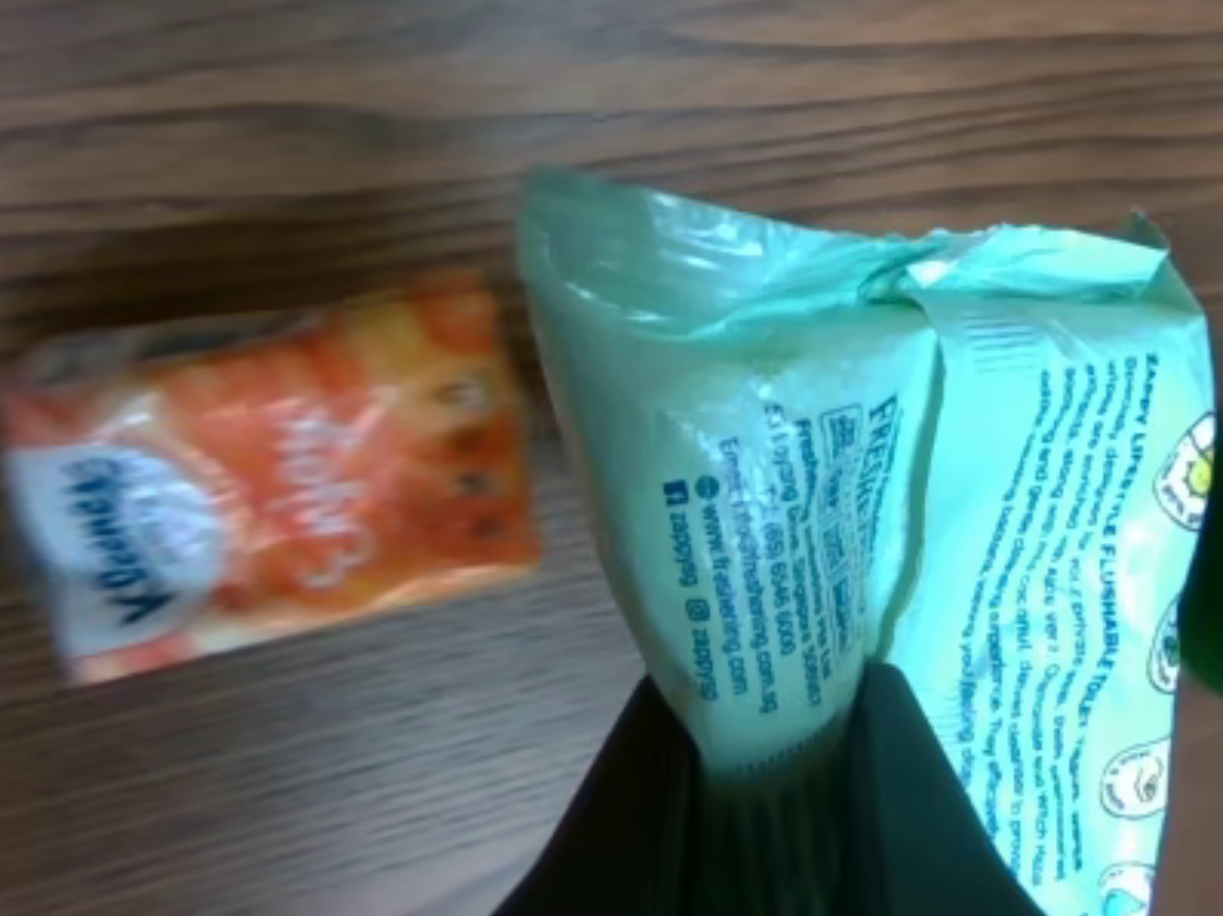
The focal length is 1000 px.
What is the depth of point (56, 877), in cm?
18.8
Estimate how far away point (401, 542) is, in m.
0.161
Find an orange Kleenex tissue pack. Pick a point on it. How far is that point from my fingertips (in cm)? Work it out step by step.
Where the fingertips would meet: pixel (731, 728), depth ≈ 9.5 cm
Orange Kleenex tissue pack: pixel (268, 490), depth ≈ 15.3 cm
Ahead = object depth − fingertip depth = 15.3 − 9.5 = 5.8 cm
Right of the fingertips ≈ -7.2 cm
Down from the fingertips ≈ -1.6 cm
Straight-line distance = √(ahead² + right² + down²) = √(5.8² + (-7.2)² + (-1.6)²) = 9.4 cm
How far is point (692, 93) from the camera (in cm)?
19.1
